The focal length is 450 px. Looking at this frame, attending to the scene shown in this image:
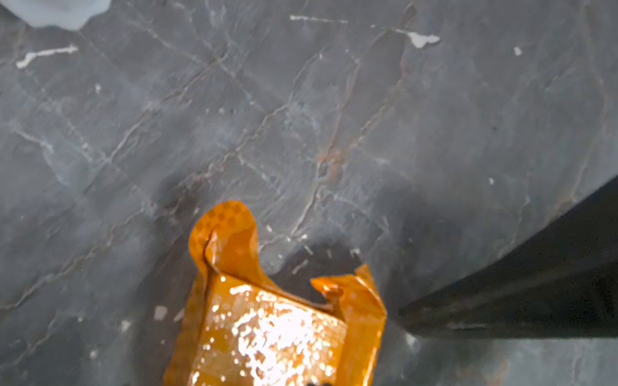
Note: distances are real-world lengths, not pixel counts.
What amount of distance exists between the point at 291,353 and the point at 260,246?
0.100ft

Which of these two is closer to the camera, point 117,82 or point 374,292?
point 117,82

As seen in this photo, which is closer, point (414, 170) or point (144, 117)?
point (144, 117)

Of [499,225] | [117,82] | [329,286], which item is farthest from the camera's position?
[499,225]

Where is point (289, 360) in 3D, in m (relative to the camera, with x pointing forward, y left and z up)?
(0.117, 0.006, -0.039)

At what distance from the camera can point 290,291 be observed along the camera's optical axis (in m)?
0.14

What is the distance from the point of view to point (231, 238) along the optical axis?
0.366 ft

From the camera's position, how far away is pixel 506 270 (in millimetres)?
140

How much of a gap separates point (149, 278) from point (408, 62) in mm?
118

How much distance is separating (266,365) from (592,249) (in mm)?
86

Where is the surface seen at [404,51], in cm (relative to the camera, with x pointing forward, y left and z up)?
(17.2, -3.4, 5.0)

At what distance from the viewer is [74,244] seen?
10.5 cm

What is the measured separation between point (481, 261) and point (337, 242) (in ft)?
0.22

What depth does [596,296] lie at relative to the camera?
163 mm

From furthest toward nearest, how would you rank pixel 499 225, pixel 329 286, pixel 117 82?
pixel 499 225
pixel 329 286
pixel 117 82

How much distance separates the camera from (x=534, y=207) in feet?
0.68

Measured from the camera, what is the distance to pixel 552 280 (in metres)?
0.13

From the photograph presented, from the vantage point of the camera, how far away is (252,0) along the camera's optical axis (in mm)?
137

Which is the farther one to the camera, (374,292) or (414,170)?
(414,170)

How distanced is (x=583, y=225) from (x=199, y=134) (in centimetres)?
10.4

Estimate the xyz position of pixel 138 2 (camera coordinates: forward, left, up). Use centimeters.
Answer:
(11.7, 4.9, 5.1)

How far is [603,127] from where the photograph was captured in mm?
241

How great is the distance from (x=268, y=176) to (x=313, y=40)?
4.7 cm
